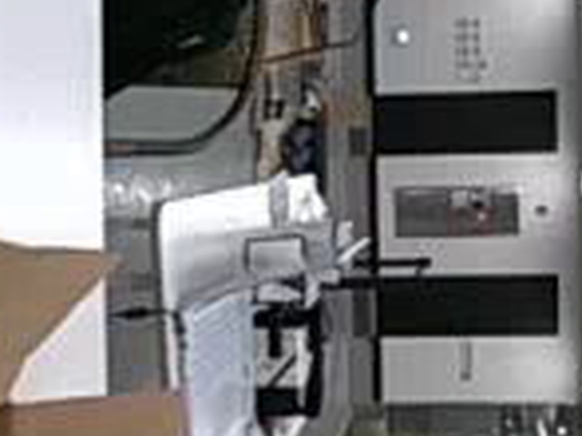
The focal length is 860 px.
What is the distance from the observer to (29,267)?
28.1 centimetres

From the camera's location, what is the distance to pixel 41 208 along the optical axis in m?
0.61

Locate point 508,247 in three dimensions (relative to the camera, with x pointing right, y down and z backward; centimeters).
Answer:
(244.8, 33.4, -939.4)

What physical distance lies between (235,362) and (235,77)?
1.638 ft

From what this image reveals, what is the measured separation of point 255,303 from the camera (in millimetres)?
1556

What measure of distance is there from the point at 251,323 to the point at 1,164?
99.7 centimetres

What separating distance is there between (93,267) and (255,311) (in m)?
1.24

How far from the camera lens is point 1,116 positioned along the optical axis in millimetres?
576

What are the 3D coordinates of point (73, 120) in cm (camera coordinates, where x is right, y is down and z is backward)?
(-15.7, -7.1, -65.5)

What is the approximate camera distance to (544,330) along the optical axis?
9329 millimetres

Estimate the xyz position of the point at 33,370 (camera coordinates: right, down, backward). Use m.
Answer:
(-0.167, 0.101, -0.586)

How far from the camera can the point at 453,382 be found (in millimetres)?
9598

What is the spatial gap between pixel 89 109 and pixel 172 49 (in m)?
0.65

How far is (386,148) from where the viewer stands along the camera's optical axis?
31.797ft

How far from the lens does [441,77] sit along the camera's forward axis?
374.36 inches

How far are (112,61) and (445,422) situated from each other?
29.227 feet

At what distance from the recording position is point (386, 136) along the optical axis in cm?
969.1
